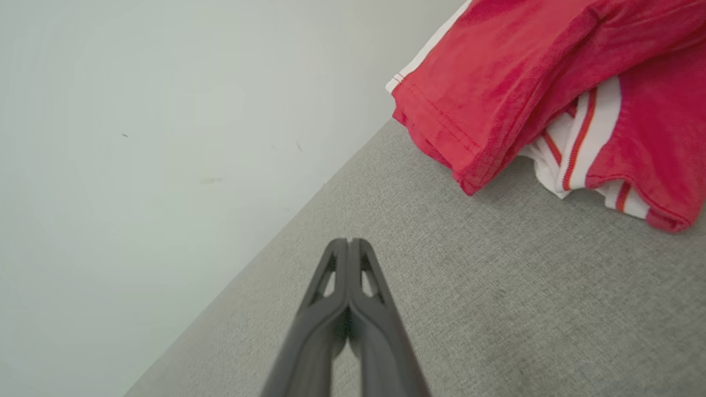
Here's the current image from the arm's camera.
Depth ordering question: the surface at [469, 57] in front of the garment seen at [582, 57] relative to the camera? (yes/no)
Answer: no
